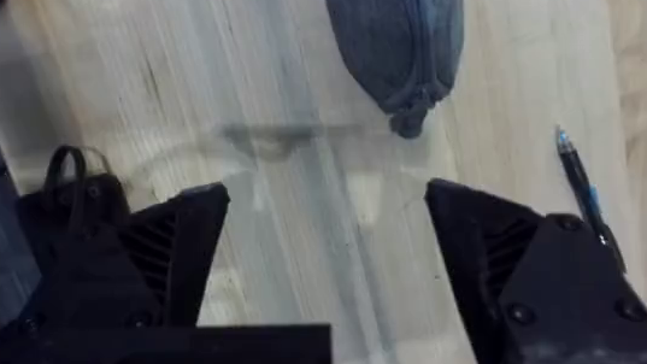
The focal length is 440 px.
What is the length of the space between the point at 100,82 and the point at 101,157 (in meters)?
0.052

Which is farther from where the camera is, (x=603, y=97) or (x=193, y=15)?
(x=603, y=97)

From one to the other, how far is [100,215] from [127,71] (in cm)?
10.1

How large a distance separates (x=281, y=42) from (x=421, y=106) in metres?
0.109

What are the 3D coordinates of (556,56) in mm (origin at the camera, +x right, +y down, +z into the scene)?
(174, -95, 326)

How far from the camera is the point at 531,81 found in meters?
0.329

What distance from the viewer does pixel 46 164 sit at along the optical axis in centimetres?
30.9

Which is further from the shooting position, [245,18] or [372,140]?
[372,140]

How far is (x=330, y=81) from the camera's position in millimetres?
315

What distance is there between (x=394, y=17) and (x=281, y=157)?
133 mm

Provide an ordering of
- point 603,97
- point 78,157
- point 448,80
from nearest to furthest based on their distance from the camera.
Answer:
point 448,80 → point 78,157 → point 603,97

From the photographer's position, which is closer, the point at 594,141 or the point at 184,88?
the point at 184,88

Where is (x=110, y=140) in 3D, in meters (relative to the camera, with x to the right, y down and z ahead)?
(-0.150, -0.029, 0.310)

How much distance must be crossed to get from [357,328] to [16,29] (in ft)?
1.069

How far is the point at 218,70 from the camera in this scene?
1.006 feet

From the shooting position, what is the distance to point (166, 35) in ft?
0.979

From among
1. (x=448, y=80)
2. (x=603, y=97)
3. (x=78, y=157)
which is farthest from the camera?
(x=603, y=97)

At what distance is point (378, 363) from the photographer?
1.205 ft

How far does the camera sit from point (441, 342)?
36.9 centimetres

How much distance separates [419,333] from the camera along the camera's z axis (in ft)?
1.197

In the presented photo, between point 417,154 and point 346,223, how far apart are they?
75mm

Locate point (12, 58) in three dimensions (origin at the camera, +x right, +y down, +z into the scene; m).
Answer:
(-0.208, -0.083, 0.292)

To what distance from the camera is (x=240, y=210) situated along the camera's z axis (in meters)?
0.329
